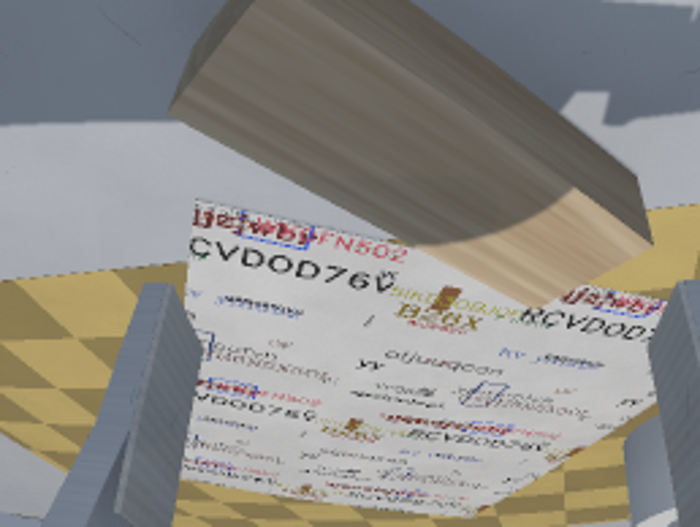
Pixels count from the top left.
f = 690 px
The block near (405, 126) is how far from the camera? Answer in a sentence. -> It's roughly 134 mm from the lens.
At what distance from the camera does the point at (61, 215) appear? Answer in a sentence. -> It's roughly 207 mm from the lens.
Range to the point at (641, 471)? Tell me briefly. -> Approximately 305 mm.
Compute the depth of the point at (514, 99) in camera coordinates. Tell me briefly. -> Roughly 144 mm from the viewpoint.
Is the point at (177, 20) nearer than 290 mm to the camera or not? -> yes
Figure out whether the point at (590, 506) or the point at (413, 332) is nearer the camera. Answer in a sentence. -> The point at (413, 332) sits closer.
